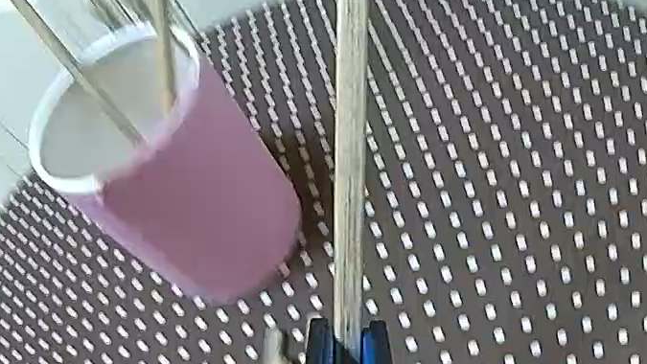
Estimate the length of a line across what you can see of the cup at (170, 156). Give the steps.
Real size ≈ 12.4 cm
Edges: (84, 82), (289, 258)
Apparent size = √((289 - 84)² + (258 - 82)²) = 270 px
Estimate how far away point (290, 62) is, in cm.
35.1
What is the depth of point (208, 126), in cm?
21.2
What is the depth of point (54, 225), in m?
0.34
